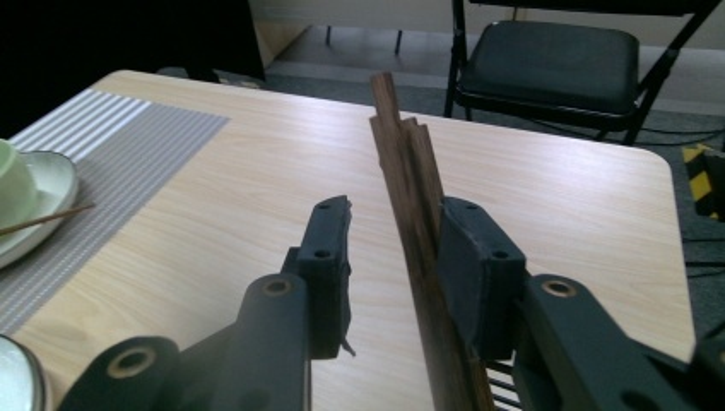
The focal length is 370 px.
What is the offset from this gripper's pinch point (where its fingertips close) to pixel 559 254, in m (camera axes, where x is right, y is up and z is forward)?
(0.155, -0.035, 0.194)

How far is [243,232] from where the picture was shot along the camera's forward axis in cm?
36.2

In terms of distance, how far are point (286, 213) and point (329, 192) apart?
0.05 m

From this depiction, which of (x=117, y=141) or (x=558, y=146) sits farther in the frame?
(x=117, y=141)

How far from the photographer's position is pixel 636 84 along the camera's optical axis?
83.3cm

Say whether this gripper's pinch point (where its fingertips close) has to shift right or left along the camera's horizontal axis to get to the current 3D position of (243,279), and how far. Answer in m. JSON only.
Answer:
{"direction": "left", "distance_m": 0.112}

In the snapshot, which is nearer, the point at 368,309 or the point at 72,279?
the point at 368,309

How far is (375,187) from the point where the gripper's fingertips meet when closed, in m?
0.27

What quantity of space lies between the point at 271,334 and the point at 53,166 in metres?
0.51

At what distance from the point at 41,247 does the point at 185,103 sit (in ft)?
0.84

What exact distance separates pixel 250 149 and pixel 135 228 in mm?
149

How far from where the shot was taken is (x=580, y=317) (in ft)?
0.20

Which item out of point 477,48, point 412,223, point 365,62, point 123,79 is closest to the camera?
point 412,223

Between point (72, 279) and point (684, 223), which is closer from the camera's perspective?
point (72, 279)

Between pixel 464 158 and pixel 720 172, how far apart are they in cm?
118.9

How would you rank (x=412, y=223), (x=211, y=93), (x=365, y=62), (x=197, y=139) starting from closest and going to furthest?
1. (x=412, y=223)
2. (x=197, y=139)
3. (x=211, y=93)
4. (x=365, y=62)

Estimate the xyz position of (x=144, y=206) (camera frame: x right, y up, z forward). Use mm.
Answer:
(-237, -3, 403)

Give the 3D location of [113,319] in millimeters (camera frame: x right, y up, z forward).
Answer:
(-212, -99, 315)

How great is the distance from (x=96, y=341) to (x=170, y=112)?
332 mm

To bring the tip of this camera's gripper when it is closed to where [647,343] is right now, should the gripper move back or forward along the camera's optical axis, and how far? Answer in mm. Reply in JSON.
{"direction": "forward", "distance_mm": 142}

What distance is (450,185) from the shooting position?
0.37m

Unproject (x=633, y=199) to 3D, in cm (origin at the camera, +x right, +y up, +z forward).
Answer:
(24.5, 0.4, 33.3)

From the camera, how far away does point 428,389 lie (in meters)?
0.25

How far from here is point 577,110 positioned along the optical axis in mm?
810

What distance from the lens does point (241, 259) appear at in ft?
1.12

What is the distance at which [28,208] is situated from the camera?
0.39 meters

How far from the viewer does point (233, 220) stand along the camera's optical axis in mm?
374
